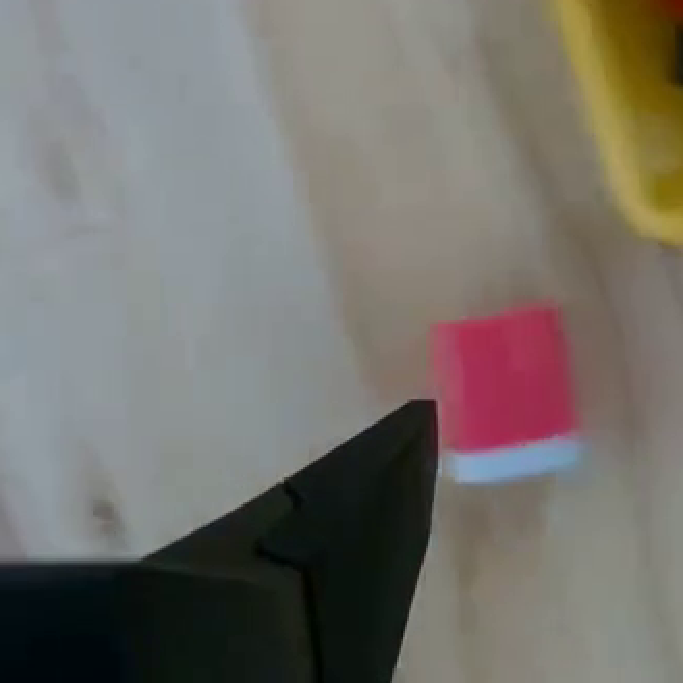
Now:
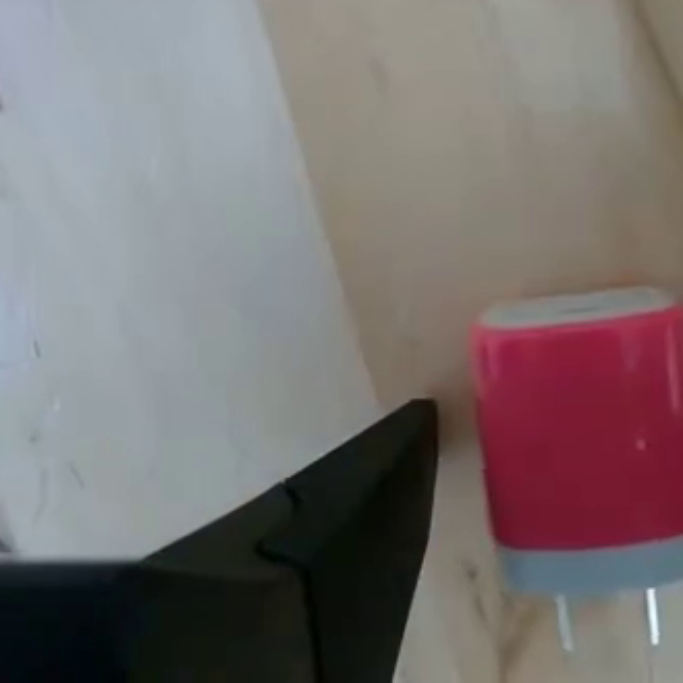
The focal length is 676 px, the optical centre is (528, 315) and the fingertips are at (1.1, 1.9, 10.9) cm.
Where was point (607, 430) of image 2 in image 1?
[517, 382]
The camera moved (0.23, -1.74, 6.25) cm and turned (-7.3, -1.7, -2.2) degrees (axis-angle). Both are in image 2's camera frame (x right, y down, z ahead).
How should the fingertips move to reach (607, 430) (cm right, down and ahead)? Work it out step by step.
Match in image 1: (517, 382)
Lens distortion: small
Corrected for the turn = (517, 382) rotated by (7.3, 1.7, 2.2) degrees = (536, 296)
Disparity in y = 296 - 430 = -134 px
Pixels from centre = 296 - 315 = -19 px
Depth = (focal length × move down - pixels from centre × move ahead) / disparity = (676 × (-1.74) - (-19) × 6.25) / (-134) = (-1176.24 - (-118.75)) / (-134) = -1057.49 / (-134) = 7.9 cm
Right of the camera = (x - centre x) × depth / focal length = (607 - 528) × 7.9 / 676 = 0.9 cm
Down from the camera = (y - centre y) × depth / focal length = (430 - 315) × 7.9 / 676 = 1.3 cm
From the fingertips = (right, down, depth) - fingertips = (0.9, 1.3, 7.9) - (1.1, 1.9, 10.9) = (-0.2, -0.6, -3.0) cm
Would the fingertips close on that exact spot? maybe
